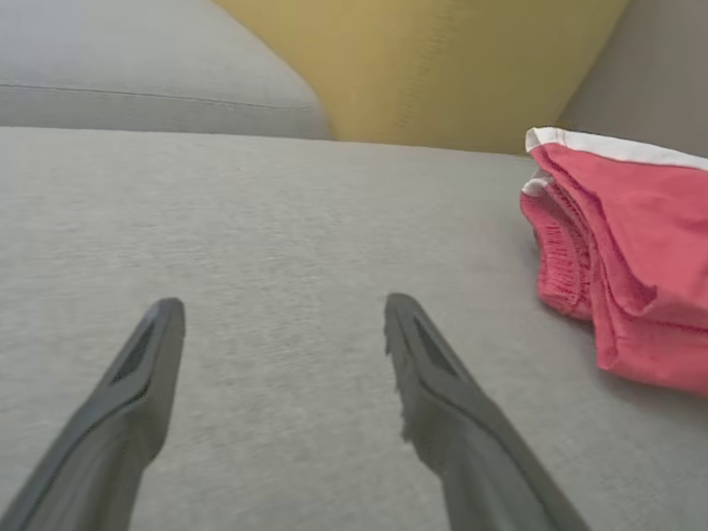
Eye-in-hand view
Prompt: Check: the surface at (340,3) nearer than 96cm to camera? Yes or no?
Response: Yes

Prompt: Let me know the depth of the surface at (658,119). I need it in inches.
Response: 27.1in

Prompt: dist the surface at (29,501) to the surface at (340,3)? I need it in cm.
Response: 68.4cm

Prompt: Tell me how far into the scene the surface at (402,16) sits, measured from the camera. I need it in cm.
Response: 57.0cm

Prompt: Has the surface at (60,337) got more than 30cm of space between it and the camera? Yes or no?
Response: No

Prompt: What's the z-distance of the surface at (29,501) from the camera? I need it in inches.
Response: 2.3in

